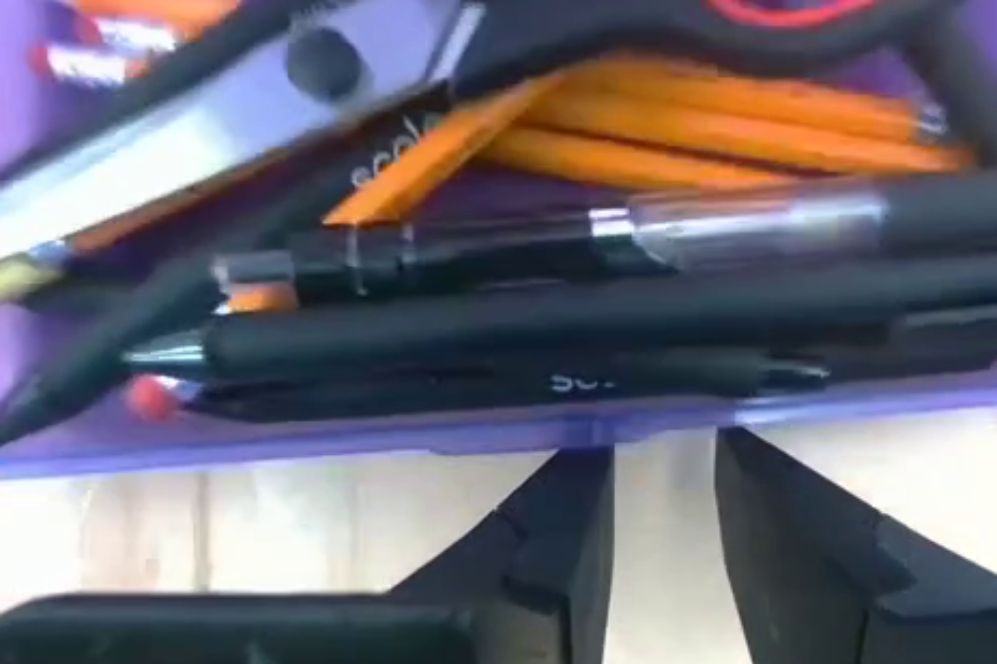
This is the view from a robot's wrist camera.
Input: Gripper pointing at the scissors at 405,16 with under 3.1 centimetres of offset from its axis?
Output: nope
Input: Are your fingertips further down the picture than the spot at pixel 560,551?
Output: nope
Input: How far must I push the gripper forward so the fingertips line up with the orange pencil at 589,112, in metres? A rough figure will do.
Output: approximately 0.02 metres
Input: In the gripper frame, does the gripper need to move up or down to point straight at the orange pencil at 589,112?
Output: up
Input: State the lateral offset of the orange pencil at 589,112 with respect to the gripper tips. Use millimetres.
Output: left by 13 millimetres
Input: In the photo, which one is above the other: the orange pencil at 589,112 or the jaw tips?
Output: the orange pencil at 589,112
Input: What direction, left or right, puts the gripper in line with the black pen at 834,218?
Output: right
